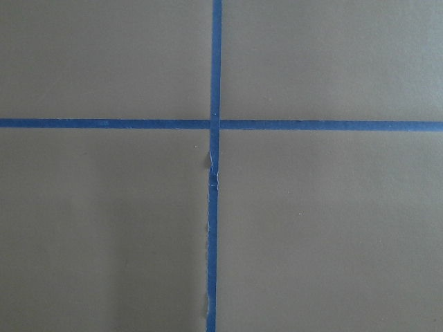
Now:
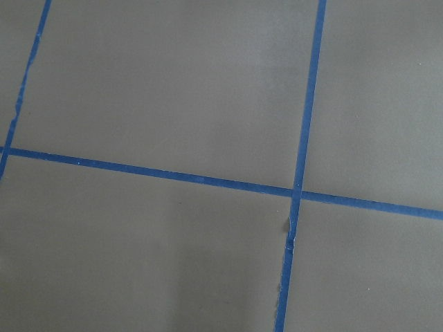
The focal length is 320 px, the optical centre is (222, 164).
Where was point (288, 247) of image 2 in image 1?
[211, 184]
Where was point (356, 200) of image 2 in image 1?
[278, 122]
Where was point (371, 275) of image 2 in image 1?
[301, 199]
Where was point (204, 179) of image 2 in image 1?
[109, 122]
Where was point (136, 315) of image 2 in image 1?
[57, 282]
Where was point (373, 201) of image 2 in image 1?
[297, 120]
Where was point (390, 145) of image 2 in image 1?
[310, 55]
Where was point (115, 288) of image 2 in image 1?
[28, 257]
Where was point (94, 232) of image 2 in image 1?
out of view
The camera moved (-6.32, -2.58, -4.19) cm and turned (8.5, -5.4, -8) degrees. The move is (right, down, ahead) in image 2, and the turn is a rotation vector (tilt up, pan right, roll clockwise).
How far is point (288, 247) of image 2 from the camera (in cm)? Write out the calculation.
Match in image 1: (211, 184)
Lens distortion: small
With the camera's turn undone = (211, 184) rotated by (-8.5, 5.4, 8) degrees = (235, 233)
Shift in x = 235 − 288 = -53 px
Pixels from centre = 235 − 222 = 13 px
Depth = (focal length × move right − pixels from centre × move ahead) / shift = (320 × (-6.32) − 13 × (-4.19)) / (-53) = (-2022.4 − (-54.47)) / (-53) = -1967.93 / (-53) = 37.1 cm
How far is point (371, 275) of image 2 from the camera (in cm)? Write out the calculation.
Match in image 1: (301, 199)
Lens distortion: small
With the camera's turn undone = (301, 199) rotated by (-8.5, 5.4, 8) degrees = (327, 263)
Shift in x = 327 − 371 = -44 px
Pixels from centre = 327 − 222 = 105 px
Depth = (focal length × move right − pixels from centre × move ahead) / shift = (320 × (-6.32) − 105 × (-4.19)) / (-44) = (-2022.4 − (-439.95)) / (-44) = -1582.45 / (-44) = 36.0 cm
